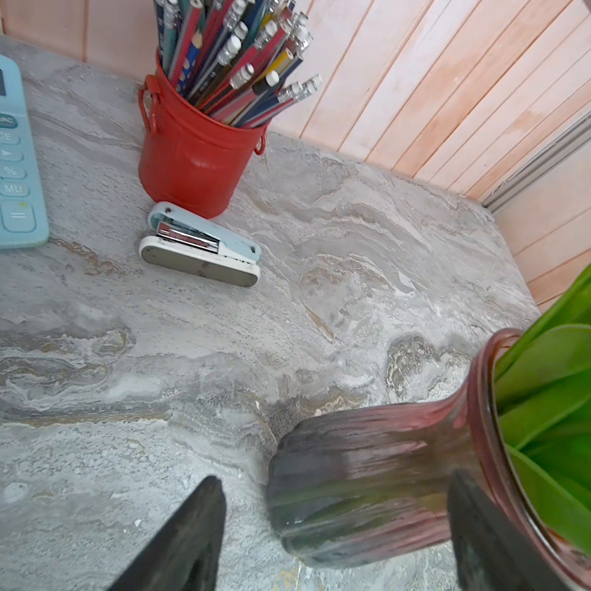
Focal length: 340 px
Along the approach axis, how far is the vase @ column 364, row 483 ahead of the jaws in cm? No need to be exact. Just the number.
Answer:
7
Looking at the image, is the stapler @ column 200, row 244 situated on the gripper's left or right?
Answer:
left
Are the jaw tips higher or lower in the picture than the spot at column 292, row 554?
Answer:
higher
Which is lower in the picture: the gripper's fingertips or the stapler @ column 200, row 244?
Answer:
the gripper's fingertips
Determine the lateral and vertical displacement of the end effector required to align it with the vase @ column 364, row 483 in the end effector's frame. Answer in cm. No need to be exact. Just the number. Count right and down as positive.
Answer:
(2, 9)
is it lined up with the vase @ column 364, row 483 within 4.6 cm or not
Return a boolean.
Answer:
false
